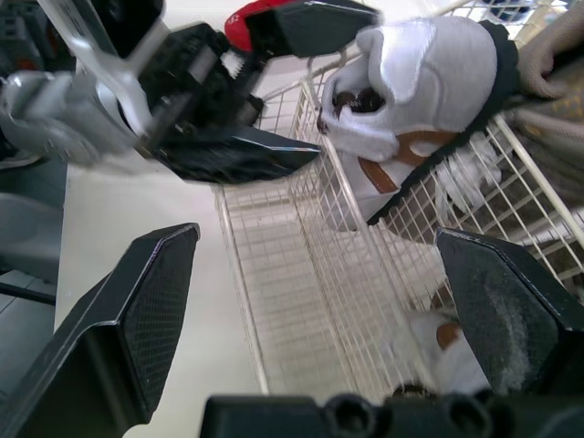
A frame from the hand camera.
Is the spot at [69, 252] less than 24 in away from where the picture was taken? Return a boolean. True
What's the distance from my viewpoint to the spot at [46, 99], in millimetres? 236 mm
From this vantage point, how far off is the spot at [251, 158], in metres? 0.149 m
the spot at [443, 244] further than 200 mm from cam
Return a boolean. False
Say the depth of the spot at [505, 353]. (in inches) 2.9 in
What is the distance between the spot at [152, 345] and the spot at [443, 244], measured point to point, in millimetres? 80 mm
